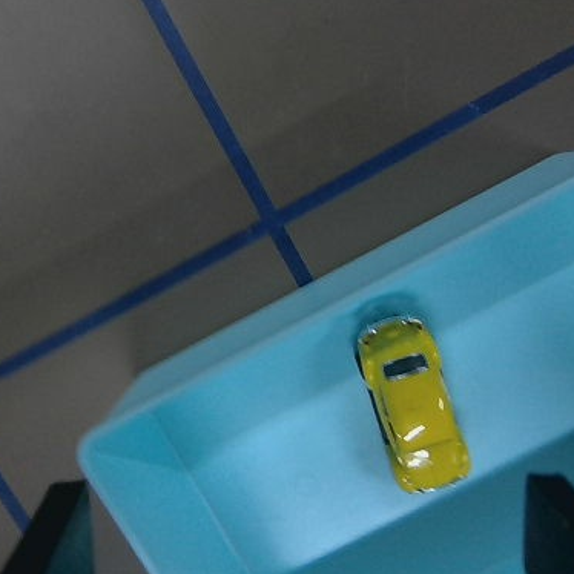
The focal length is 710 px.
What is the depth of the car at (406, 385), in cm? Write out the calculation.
Real span ≈ 10.3 cm
Opposite edges: (385, 320), (441, 487)
Apparent span = √((441 - 385)² + (487 - 320)²) = 176 px
Depth = focal length × real span / apparent span = 710 × 10.3 / 176 = 41.6 cm
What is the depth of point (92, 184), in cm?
43.5
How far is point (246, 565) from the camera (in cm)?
46.7
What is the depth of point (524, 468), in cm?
45.2
